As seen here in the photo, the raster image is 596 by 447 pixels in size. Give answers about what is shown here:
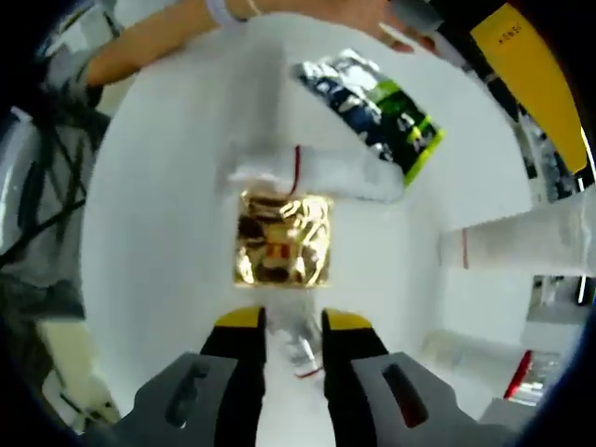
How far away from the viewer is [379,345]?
0.226 ft

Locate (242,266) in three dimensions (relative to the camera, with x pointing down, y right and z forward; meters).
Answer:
(0.030, -0.036, 0.129)

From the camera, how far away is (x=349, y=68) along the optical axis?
6.84 inches

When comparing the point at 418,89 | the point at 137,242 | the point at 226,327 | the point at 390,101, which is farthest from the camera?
the point at 418,89

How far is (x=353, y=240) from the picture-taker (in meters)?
0.149

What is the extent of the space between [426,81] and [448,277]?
1.007 ft

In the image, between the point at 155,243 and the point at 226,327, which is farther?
the point at 155,243

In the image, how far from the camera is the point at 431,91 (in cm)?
21.0

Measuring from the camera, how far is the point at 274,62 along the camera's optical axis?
15.6 centimetres

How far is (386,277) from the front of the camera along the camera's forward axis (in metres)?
0.152

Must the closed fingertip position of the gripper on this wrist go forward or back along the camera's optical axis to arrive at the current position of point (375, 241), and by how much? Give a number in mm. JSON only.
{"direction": "forward", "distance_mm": 26}

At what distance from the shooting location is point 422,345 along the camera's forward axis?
15.4 centimetres

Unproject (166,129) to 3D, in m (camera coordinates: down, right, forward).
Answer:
(-0.079, -0.109, 0.129)

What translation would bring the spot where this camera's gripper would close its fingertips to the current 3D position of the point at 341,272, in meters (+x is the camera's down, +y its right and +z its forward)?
(-0.018, 0.024, 0.017)

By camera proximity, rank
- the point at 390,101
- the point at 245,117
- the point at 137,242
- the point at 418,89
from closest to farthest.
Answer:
the point at 137,242 < the point at 245,117 < the point at 390,101 < the point at 418,89

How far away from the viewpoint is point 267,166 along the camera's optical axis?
112mm

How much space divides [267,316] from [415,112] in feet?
0.860

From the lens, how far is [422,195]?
171 mm

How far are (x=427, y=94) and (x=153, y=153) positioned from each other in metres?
0.359

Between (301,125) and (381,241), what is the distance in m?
0.118

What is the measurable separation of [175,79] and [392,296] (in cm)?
29.6

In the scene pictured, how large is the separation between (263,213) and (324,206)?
0.046m

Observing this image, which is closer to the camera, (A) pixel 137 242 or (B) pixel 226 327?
(B) pixel 226 327

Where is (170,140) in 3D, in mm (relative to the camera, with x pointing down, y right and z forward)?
(-68, -102, 129)

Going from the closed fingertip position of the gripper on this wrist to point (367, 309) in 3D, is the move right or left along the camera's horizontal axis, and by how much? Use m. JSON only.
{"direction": "right", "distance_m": 0.049}

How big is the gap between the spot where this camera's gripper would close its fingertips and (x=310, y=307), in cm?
1.2

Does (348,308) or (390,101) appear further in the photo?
(390,101)
